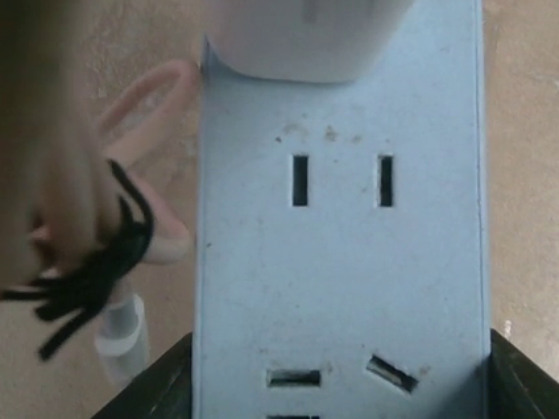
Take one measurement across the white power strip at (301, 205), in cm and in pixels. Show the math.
True size ~ 4.2 cm
Edge pixels: (201, 205), (484, 205)
Size in the image = 484 - 201 = 283 px
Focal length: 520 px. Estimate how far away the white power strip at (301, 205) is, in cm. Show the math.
Distance from the camera = focal length * true size / size in the image = 520 * 4.2 / 283 = 7.7 cm
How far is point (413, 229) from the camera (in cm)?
7.6
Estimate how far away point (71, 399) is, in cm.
16.9
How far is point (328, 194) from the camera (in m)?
0.08
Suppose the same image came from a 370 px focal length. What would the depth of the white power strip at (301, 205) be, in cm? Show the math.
Distance from the camera = focal length * true size / size in the image = 370 * 4.2 / 283 = 5.5 cm
